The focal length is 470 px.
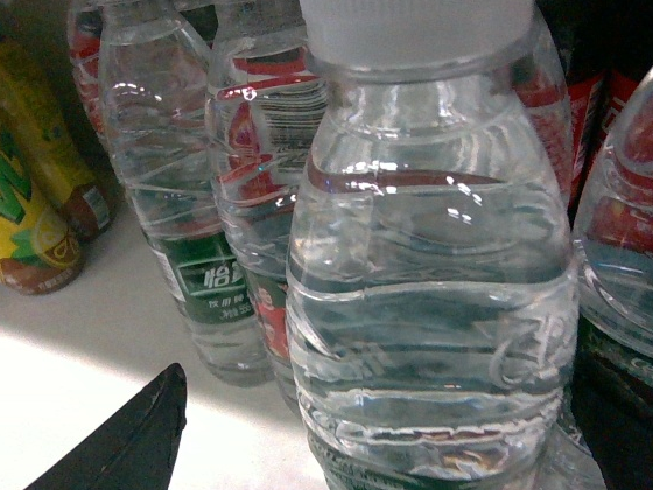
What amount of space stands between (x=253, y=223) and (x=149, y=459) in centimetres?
10.5

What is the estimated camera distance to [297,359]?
3.74 inches

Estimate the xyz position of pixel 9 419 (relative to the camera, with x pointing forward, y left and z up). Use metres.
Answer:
(0.289, 0.199, -0.110)

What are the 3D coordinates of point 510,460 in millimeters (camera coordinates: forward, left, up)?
(86, -35, -41)

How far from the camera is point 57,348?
0.334m

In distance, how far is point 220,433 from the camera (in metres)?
0.261

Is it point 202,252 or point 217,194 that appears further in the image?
point 202,252

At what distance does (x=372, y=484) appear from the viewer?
0.300 feet

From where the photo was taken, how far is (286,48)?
0.149 m

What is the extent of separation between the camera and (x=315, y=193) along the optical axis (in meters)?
0.082

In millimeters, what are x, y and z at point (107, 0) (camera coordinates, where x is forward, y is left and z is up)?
(177, 80, 90)

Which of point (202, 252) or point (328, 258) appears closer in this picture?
point (328, 258)

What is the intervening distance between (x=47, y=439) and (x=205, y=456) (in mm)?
103

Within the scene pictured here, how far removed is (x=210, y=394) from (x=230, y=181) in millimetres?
166

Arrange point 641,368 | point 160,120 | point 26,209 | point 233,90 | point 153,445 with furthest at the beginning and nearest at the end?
1. point 26,209
2. point 160,120
3. point 233,90
4. point 641,368
5. point 153,445

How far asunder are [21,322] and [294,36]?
336mm

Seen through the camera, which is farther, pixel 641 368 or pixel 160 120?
pixel 160 120

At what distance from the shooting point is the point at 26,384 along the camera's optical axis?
31.1 cm

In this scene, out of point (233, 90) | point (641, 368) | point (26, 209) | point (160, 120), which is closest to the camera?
point (641, 368)

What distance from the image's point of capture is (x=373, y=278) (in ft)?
0.258

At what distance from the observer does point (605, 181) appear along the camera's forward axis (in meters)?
0.124

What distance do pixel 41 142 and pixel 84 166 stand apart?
0.049m

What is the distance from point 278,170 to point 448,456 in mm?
107
